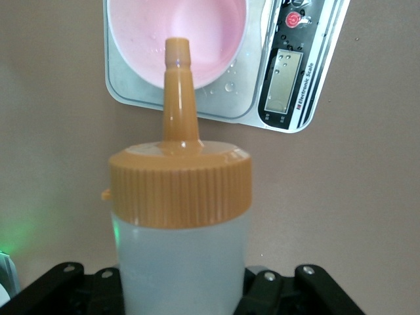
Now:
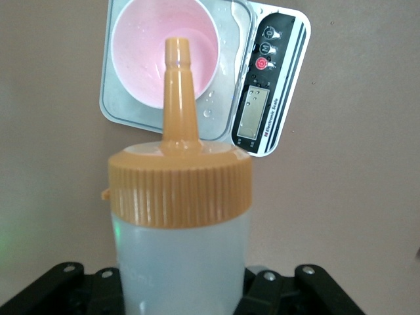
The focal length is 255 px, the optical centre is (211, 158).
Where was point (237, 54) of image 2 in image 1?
[264, 11]
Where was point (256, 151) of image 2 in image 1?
[287, 127]
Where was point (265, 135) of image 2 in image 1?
[298, 108]
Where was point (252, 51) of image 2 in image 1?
[281, 5]
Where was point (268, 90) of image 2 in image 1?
[301, 54]
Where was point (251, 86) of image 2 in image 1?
[280, 50]
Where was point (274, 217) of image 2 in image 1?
[307, 197]
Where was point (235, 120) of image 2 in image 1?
[262, 92]
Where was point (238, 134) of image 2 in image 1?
[266, 109]
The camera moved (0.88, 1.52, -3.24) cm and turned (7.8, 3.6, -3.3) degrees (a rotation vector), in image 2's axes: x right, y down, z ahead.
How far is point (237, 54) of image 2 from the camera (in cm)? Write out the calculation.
In image 1: (264, 11)
Lens distortion: small
Corrected for the turn = (264, 11) rotated by (-7.8, -3.6, 3.3) degrees = (251, 58)
Shift in x = 251 − 237 = 14 px
Pixels from centre = 251 − 211 = 40 px
Depth = (focal length × move right − pixels from centre × move ahead) ÷ shift = (255 × 0.88 − 40 × (-3.24)) ÷ 14 = (224.4 − (-129.6)) ÷ 14 = 354 ÷ 14 = 25.3 cm
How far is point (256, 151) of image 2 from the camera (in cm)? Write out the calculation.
In image 1: (287, 127)
Lens distortion: small
Corrected for the turn = (287, 127) rotated by (-7.8, -3.6, 3.3) degrees = (270, 166)
Shift in y = 166 − 151 = 15 px
Pixels from centre = 166 − 158 = 8 px
Depth = (focal length × move down − pixels from centre × move ahead) ÷ shift = (255 × 1.52 − 8 × (-3.24)) ÷ 15 = (387.6 − (-25.92)) ÷ 15 = 413.52 ÷ 15 = 27.6 cm
